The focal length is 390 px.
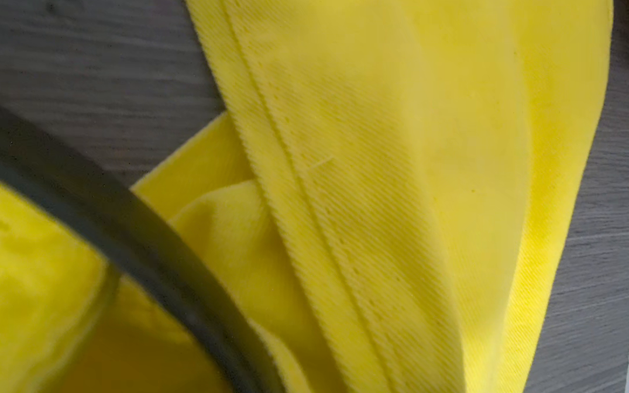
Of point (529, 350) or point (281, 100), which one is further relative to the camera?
point (529, 350)

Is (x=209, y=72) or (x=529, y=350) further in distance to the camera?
(x=529, y=350)

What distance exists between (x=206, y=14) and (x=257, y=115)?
0.094 feet

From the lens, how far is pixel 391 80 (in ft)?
0.355

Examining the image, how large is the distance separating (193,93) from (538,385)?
0.663 ft

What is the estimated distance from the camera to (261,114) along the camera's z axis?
4.19 inches

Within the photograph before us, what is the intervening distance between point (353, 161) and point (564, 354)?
0.175 meters

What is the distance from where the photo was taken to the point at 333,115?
0.105 m

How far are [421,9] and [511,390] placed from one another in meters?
0.143

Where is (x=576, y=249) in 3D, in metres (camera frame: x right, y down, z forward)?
(0.137, 0.026, 0.189)

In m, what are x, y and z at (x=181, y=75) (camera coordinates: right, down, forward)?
(-0.036, -0.032, 0.115)

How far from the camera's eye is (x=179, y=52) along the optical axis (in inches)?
4.46

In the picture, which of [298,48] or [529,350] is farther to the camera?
[529,350]

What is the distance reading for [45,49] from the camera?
10.6cm

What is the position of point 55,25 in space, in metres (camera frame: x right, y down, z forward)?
(-0.063, -0.040, 0.106)

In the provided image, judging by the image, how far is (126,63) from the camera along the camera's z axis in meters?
0.111

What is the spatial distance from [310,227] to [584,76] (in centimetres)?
14.0

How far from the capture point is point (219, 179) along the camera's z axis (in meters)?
0.114

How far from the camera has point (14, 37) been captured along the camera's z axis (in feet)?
0.341

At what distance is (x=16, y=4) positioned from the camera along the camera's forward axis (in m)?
0.103

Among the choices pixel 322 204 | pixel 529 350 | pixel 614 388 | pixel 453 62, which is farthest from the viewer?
pixel 614 388

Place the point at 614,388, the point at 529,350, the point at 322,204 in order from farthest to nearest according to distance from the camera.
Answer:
the point at 614,388 → the point at 529,350 → the point at 322,204
